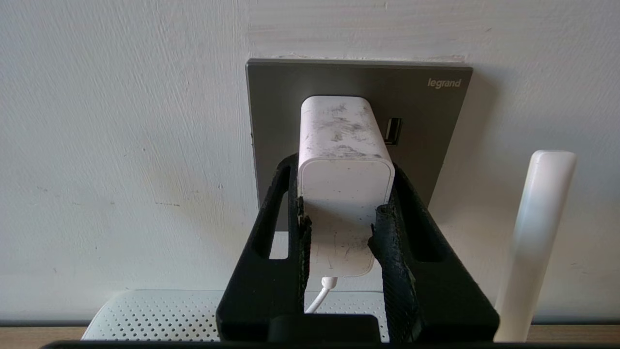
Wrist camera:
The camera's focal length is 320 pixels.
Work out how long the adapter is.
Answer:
about 70 millimetres
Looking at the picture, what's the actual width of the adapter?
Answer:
about 29 millimetres
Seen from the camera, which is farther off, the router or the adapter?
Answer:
the router
